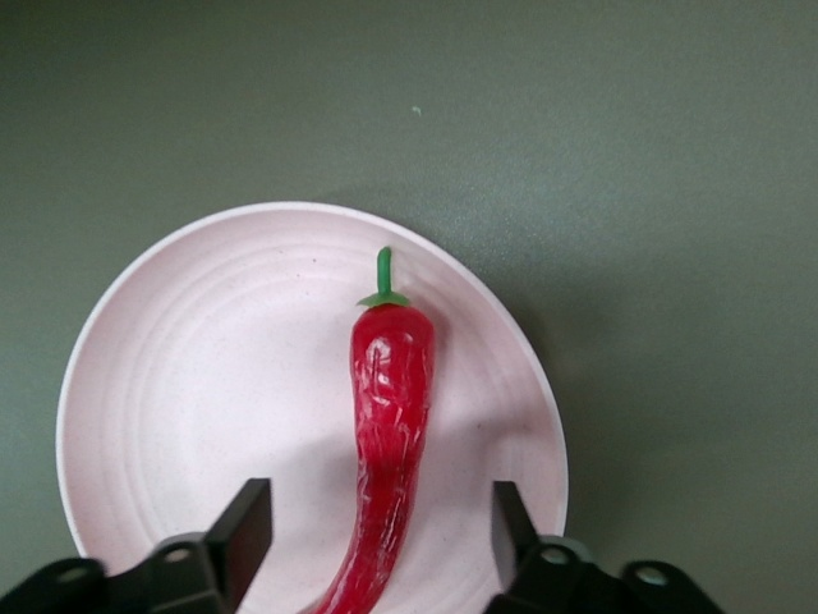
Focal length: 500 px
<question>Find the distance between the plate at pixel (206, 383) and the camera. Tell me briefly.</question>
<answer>Roughly 8.0 inches from the viewpoint.</answer>
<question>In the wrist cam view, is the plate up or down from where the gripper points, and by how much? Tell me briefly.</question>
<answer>Roughly 1.2 inches up.</answer>
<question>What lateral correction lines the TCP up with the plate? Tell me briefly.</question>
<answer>For the plate: 2.9 inches left.</answer>
